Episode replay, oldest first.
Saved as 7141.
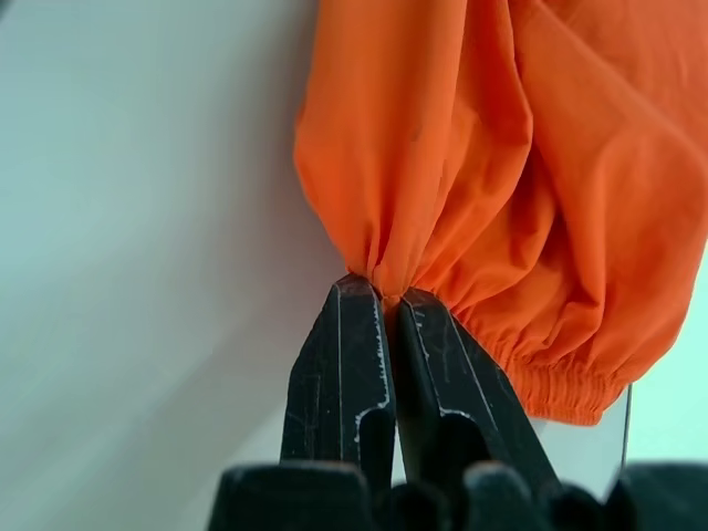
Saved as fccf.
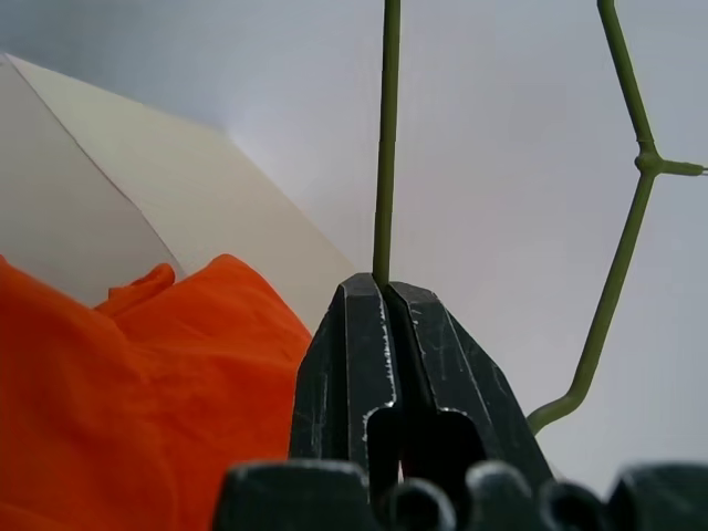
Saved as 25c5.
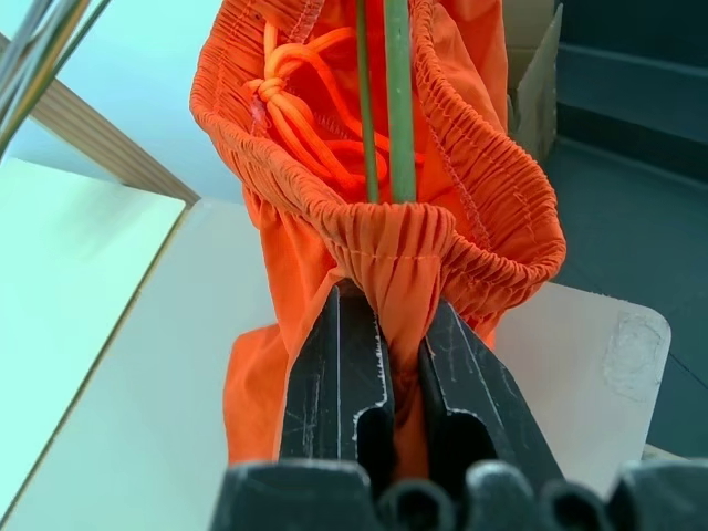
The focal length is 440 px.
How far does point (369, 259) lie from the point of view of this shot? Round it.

3 inches

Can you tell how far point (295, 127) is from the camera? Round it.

5 inches

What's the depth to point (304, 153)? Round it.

5 inches

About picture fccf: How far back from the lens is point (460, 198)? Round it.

24 inches

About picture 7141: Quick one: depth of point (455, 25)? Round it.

4 inches

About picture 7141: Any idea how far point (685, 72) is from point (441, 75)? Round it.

5 inches

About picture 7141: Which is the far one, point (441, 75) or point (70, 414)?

Point (70, 414)

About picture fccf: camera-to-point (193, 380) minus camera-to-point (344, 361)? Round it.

6 inches

